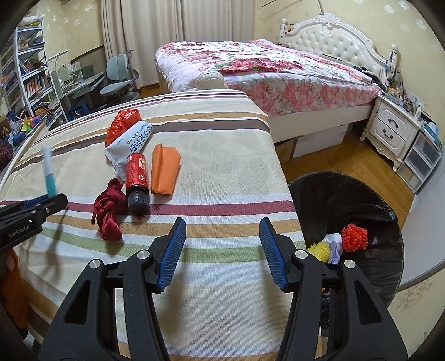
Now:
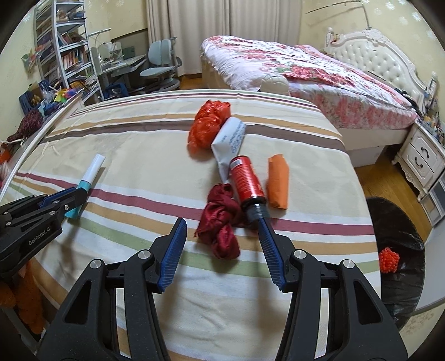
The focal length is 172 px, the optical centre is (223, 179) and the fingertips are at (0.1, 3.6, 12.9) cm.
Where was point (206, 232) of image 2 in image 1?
[95, 219]
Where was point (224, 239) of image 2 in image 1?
[104, 224]
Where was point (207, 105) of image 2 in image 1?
[118, 116]
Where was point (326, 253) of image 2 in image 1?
[215, 236]
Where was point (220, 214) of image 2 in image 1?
[105, 203]
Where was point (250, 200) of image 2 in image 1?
[129, 190]
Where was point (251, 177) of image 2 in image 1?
[135, 169]
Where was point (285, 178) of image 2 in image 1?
[169, 166]
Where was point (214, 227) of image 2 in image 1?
[98, 215]
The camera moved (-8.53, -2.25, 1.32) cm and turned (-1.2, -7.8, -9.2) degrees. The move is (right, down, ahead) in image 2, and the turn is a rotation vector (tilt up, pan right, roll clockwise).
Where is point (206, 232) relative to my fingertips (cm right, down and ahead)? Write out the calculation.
Same point in image 1: (95, 219)
Lens distortion: too large to triangulate
Depth by eye ~ 11.6 cm
Right of the camera = (x - centre x) * depth / focal length = (206 - 223) * 11.6 / 172 = -1.1 cm
Down from the camera = (y - centre y) * depth / focal length = (232 - 179) * 11.6 / 172 = 3.6 cm
From the fingertips = (right, down, depth) - fingertips = (-1.1, 3.6, 11.6) - (0.1, 3.6, 12.9) = (-1.2, 0.0, -1.3) cm
If I closed now, would that point be between the fingertips? yes
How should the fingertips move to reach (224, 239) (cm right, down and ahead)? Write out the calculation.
Same point in image 1: (104, 224)
Lens distortion: too large to triangulate
Depth by eye ~ 11.2 cm
Right of the camera ~ 0.1 cm
Down from the camera ~ 4.1 cm
From the fingertips = (right, down, depth) - fingertips = (0.1, 4.1, 11.2) - (0.1, 3.6, 12.9) = (0.0, 0.5, -1.7) cm
If I closed now, would that point be between the fingertips? yes
